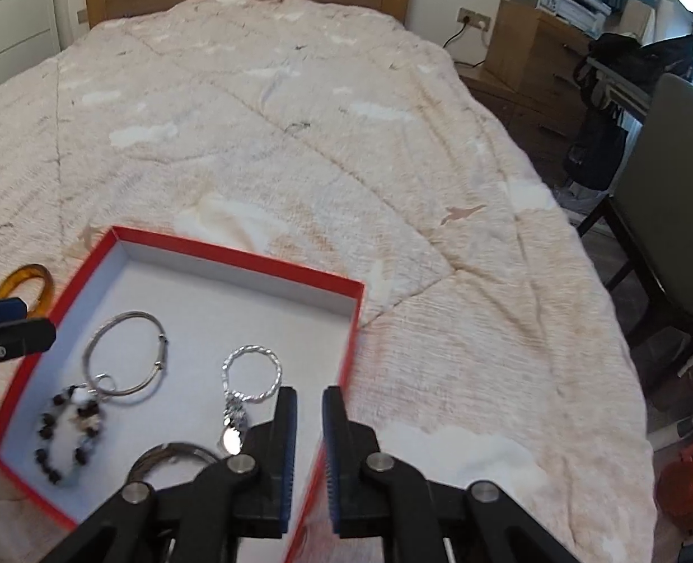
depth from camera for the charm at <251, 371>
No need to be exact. About 21 cm.
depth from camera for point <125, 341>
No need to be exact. About 21 cm.
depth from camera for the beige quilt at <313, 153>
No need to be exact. About 39 cm.
